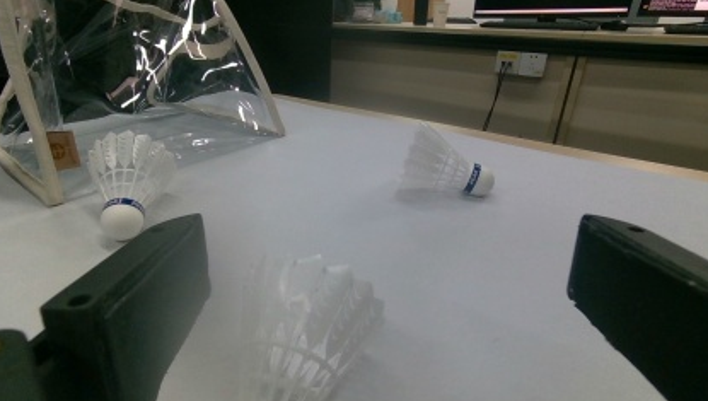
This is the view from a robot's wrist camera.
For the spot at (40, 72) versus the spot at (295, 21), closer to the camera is the spot at (40, 72).
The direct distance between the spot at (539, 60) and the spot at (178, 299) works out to 1425 millimetres.
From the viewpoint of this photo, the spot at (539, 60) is 1237 millimetres away.
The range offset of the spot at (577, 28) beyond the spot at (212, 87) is 846 millimetres.
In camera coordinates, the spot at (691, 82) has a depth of 1054 millimetres.
